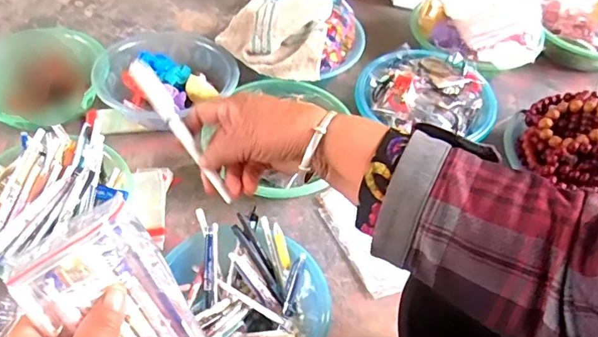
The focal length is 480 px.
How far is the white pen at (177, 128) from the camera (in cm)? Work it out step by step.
Opposite edges: (133, 61), (231, 202)
Actual size parallel to the image plane ≈ 14.8 cm
Size in pixels = √((231 − 133)² + (202 − 61)²) = 172 px
Distance from the camera = focal length × actual size ÷ size in pixels = 480 × 14.8 ÷ 172 = 41.3 cm
